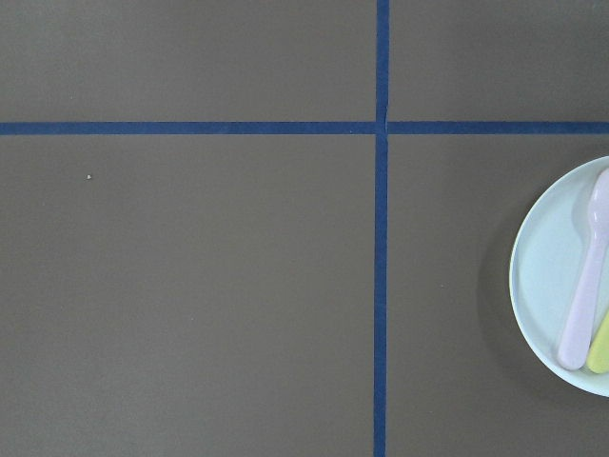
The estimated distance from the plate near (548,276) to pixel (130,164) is 0.346 m.
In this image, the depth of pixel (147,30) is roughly 0.350 m.
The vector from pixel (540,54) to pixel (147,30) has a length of 0.312 m.
